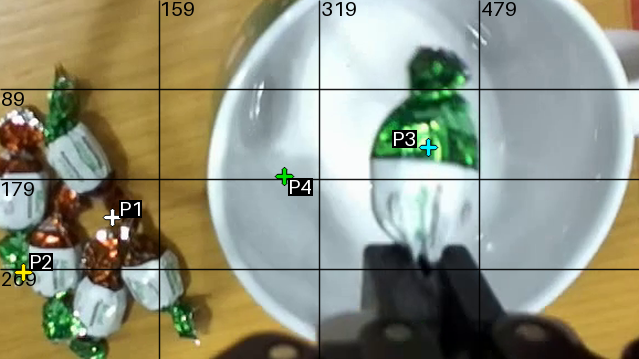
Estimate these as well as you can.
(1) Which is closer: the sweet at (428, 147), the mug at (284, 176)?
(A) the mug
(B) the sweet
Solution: (B) the sweet
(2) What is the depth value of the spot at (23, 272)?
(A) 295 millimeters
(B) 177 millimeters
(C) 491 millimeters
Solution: (A) 295 millimeters
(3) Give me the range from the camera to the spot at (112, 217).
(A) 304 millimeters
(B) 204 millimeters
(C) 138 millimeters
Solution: (A) 304 millimeters
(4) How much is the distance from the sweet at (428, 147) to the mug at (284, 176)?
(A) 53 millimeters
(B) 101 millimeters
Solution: (B) 101 millimeters
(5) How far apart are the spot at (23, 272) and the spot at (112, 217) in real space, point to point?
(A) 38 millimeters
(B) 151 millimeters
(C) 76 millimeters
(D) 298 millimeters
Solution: (A) 38 millimeters
